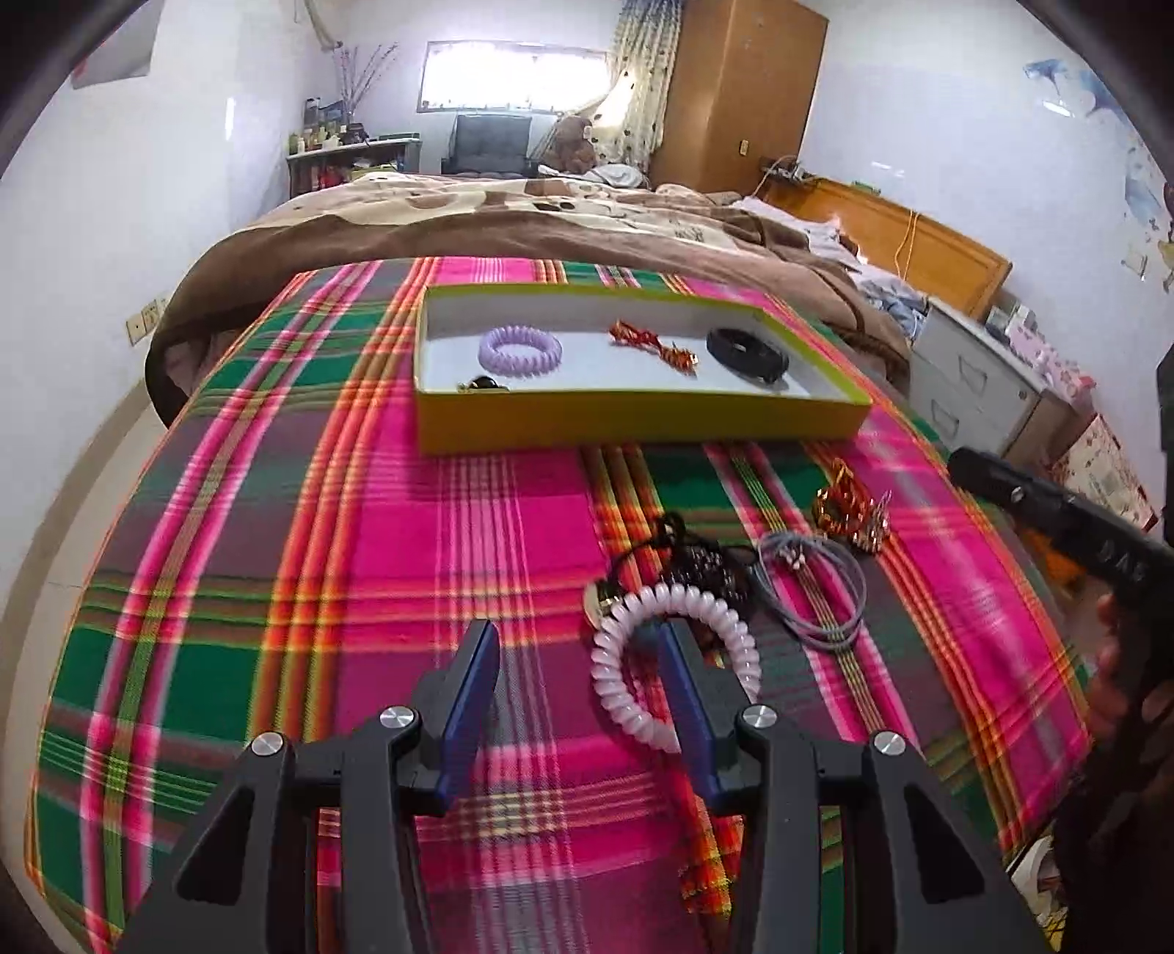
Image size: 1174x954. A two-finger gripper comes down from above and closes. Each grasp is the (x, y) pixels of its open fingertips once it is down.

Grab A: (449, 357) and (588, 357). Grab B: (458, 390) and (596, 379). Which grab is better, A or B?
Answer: A

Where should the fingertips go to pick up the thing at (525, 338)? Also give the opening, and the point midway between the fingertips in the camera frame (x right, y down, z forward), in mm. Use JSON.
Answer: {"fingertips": [[473, 336], [571, 377]], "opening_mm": 80, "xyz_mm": [-40, -98, 267]}

